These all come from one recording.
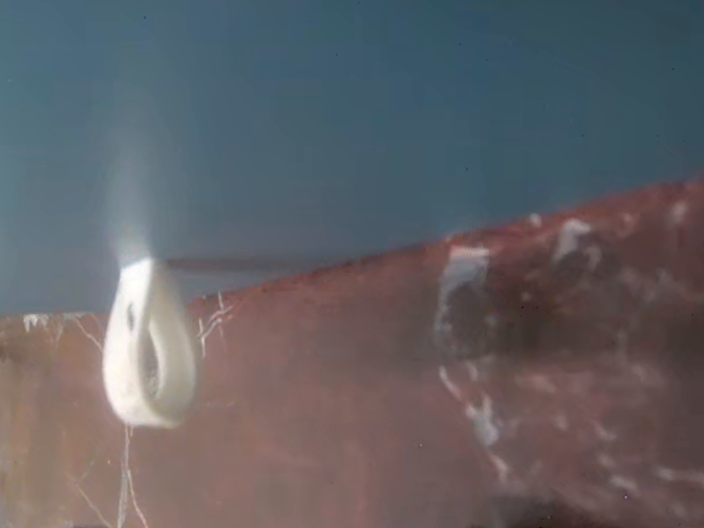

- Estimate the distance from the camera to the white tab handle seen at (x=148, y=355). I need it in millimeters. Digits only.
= 97
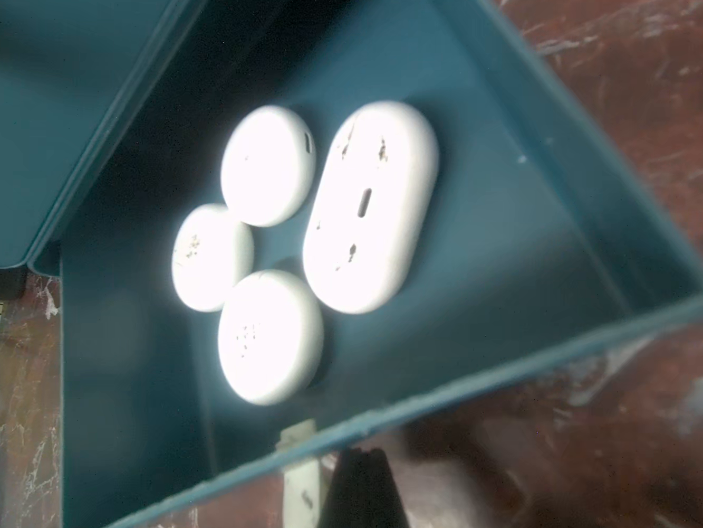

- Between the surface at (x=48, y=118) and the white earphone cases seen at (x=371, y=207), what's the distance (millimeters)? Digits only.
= 97
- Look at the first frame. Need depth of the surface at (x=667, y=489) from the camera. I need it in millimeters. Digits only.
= 84
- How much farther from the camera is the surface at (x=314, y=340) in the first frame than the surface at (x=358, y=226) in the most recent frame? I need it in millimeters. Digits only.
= 31
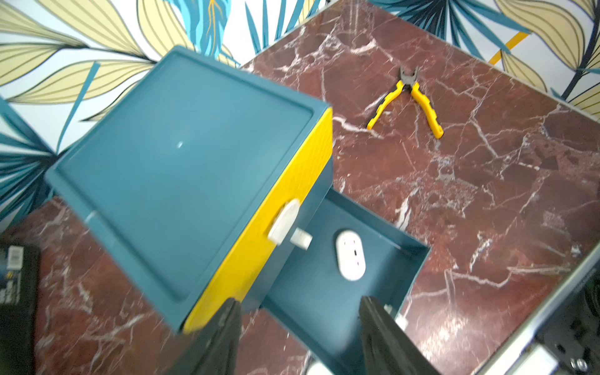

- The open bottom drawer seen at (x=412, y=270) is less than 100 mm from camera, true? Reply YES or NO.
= NO
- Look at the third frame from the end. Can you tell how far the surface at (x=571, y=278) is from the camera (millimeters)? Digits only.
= 92
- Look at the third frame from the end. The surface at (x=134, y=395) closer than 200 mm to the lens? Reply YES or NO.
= YES
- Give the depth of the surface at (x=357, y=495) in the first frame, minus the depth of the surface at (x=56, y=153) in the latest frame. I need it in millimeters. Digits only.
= -337
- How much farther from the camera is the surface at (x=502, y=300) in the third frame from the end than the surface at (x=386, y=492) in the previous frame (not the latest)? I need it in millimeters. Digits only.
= 26
